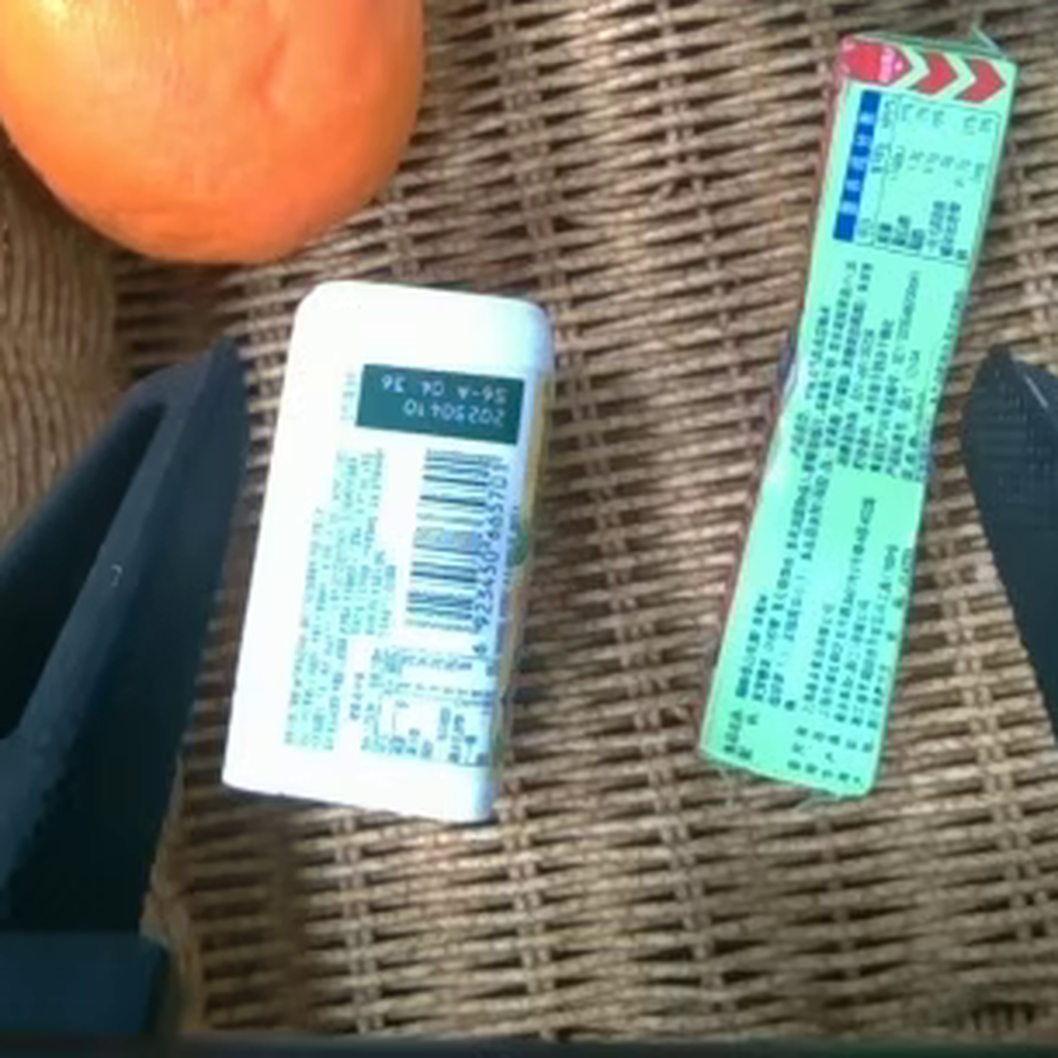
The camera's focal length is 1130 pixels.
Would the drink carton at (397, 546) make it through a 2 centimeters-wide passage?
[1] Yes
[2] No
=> 2
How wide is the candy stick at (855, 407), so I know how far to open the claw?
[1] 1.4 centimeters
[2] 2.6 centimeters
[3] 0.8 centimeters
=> 2
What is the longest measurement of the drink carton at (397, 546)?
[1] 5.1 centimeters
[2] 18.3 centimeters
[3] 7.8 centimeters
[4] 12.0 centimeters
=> 3
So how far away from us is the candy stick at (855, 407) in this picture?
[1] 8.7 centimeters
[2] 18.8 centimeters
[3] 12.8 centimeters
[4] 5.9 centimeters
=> 2
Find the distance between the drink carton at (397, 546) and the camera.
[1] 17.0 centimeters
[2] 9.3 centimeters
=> 1
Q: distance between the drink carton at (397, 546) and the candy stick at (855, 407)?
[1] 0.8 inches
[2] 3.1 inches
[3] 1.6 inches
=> 2
